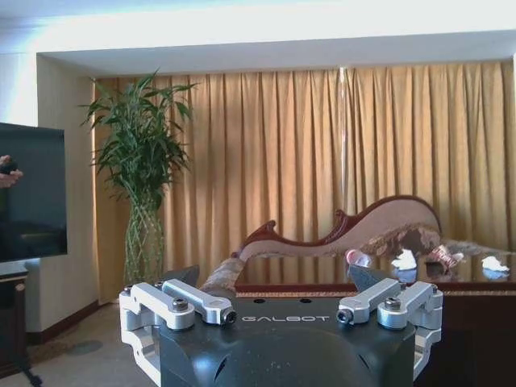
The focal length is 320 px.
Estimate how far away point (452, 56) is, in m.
2.783
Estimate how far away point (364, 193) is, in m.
3.174
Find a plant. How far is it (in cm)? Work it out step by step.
Position in the image: (142, 153)
Endpoints: (125, 281), (140, 79)
Size in pixels = √((140 - 125)² + (281 - 79)²) = 203 px
Real size ≈ 156.0 cm
Distance from the camera = focal length · real size / size in pixels = 320 · 156.0 / 203 = 245.9 cm
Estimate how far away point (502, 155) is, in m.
3.062
